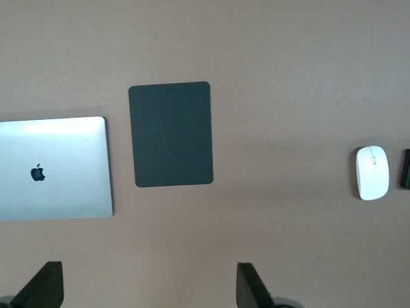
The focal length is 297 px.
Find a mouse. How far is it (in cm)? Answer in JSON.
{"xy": [372, 174], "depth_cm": 58.7}
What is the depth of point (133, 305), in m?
0.68
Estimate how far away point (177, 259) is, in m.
0.66
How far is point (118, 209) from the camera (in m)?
0.64
